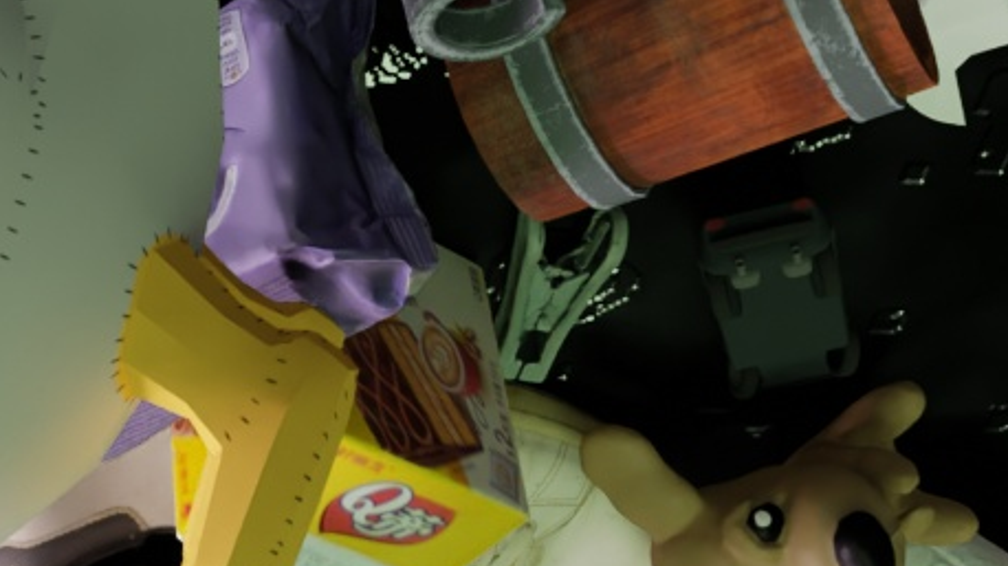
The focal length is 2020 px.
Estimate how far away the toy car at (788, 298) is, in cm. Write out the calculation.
Edges: (757, 209), (797, 383)
Real size ≈ 5.7 cm
Size in pixels = √((797 − 757)² + (383 − 209)²) = 179 px
Distance = focal length × real size ÷ size in pixels = 2020 × 5.7 ÷ 179 = 64.3 cm
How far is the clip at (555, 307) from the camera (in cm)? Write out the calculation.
Edges: (621, 209), (507, 377)
Real size ≈ 6.5 cm
Size in pixels = √((621 − 507)² + (377 − 209)²) = 203 px
Distance = focal length × real size ÷ size in pixels = 2020 × 6.5 ÷ 203 = 64.7 cm
